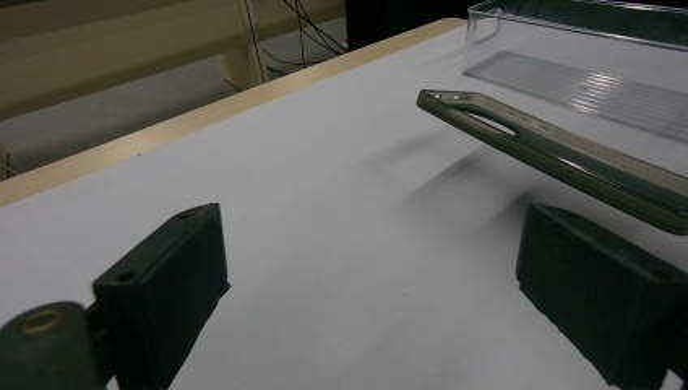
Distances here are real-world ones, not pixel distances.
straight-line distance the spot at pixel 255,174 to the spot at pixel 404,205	0.134 m
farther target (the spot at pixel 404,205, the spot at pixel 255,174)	the spot at pixel 255,174
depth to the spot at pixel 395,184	0.288 m
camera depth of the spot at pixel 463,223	0.251 m
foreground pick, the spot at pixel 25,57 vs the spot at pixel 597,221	the spot at pixel 597,221
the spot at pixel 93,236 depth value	0.266 m
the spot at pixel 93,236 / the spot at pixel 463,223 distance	0.277 m
